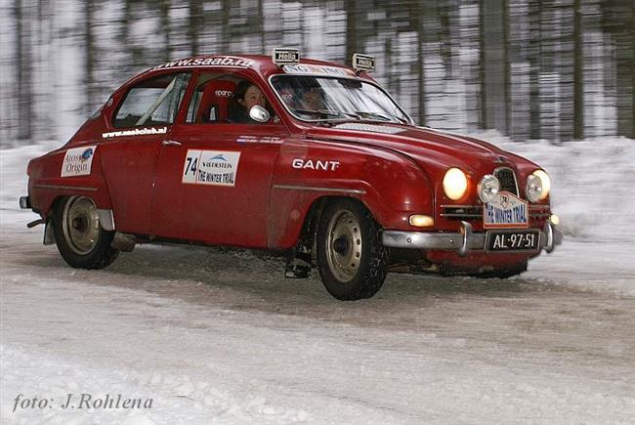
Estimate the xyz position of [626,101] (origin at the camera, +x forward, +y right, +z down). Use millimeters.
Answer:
(12711, 3315, -1194)

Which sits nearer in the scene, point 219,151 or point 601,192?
point 219,151

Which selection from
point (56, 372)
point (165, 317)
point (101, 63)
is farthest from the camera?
point (101, 63)

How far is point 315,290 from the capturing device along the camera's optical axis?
25.7 ft

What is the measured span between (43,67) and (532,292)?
11860 mm

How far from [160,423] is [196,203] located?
3.89 meters

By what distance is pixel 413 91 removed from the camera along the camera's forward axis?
45.7 ft

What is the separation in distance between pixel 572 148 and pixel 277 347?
7.72m

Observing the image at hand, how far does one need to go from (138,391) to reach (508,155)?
3.69m

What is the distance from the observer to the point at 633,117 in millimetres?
12719

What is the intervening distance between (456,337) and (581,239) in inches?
198

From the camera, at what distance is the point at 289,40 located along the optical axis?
14.7 metres

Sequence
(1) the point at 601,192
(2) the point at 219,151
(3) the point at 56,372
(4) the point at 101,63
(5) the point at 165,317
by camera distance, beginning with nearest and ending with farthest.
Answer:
(3) the point at 56,372 < (5) the point at 165,317 < (2) the point at 219,151 < (1) the point at 601,192 < (4) the point at 101,63

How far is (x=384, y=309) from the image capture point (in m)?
7.07

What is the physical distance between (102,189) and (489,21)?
6.10m

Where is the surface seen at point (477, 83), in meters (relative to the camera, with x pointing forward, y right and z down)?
(13.47, 1.81, -1.47)

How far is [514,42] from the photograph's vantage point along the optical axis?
13188 millimetres

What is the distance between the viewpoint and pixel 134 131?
8.68 m

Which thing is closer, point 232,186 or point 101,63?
point 232,186

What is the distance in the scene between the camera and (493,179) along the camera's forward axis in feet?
23.6

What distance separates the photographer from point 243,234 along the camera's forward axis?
7.76 meters

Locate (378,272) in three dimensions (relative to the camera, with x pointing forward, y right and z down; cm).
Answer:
(716, 37, 36)

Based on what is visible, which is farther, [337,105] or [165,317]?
[337,105]
